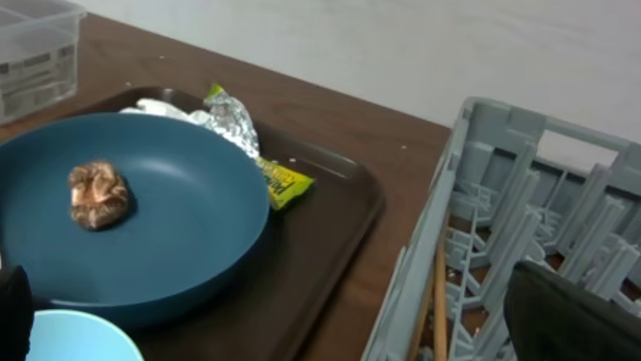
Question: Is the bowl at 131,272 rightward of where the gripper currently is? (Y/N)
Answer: N.

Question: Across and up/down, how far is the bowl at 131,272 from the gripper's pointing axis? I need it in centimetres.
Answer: Left: 9.2 cm and down: 14.3 cm.

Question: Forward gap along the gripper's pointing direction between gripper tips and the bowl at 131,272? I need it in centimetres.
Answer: 17.2 cm.

